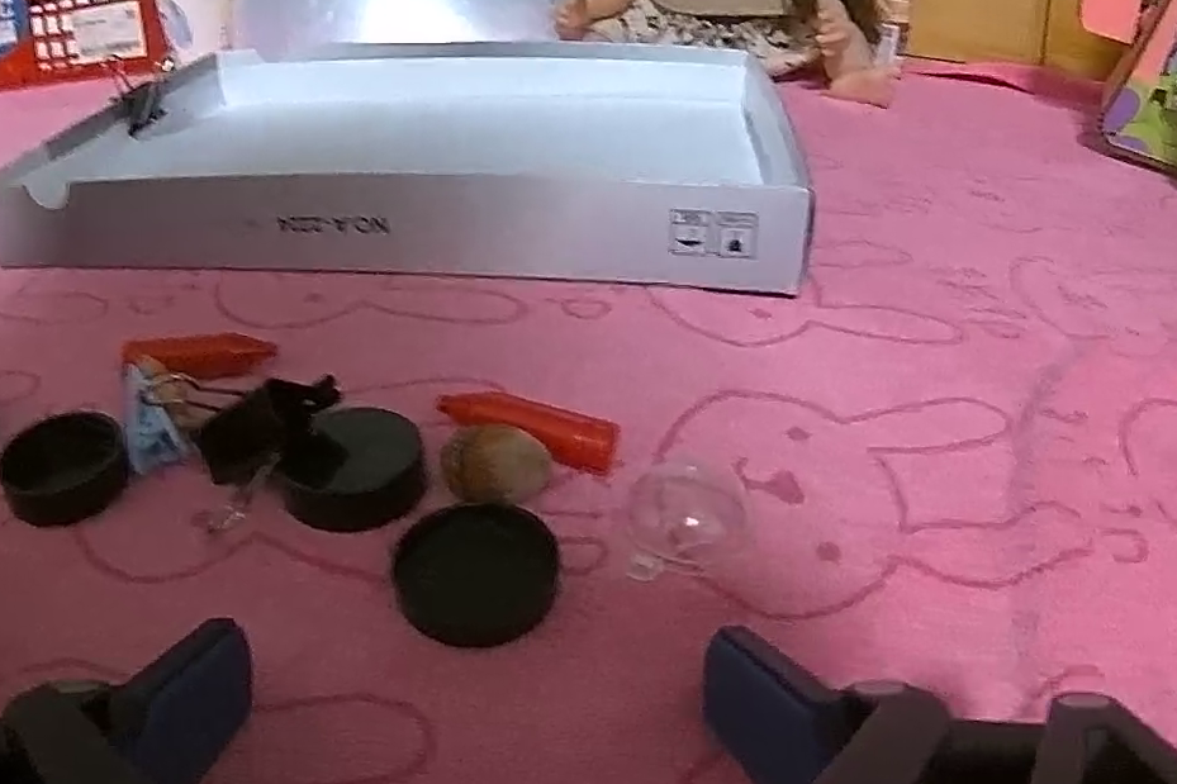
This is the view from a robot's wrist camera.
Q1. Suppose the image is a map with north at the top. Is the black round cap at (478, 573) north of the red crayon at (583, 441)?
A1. No.

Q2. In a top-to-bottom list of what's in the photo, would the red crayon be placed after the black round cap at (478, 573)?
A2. No.

